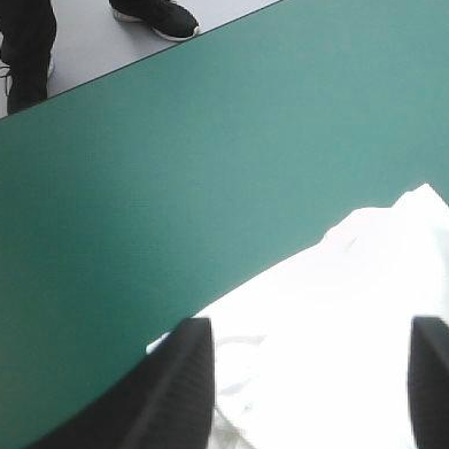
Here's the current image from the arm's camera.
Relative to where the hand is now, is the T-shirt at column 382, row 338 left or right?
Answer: right
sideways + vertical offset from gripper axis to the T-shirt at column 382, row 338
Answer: 5.8 cm right, 18.4 cm down
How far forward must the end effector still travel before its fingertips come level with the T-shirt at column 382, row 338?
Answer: 28.1 cm
